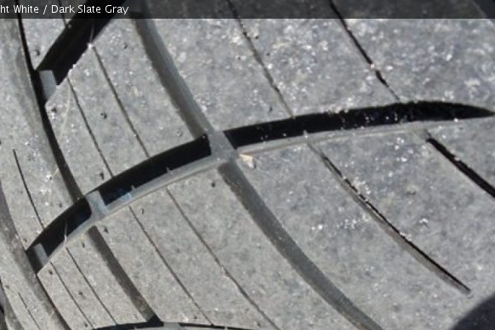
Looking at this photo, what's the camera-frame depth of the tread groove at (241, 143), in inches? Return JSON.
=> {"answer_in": 11.1}
